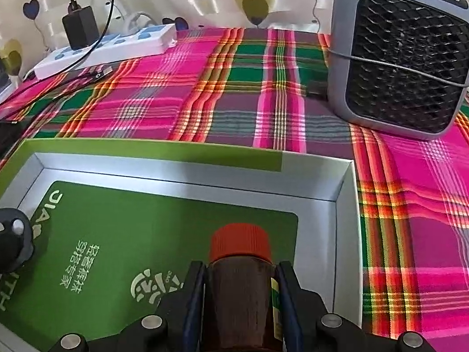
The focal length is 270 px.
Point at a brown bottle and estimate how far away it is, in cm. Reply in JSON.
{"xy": [240, 302], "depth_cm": 9.0}
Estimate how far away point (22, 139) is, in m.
0.231
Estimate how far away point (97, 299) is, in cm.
12.7
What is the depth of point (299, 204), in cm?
15.7
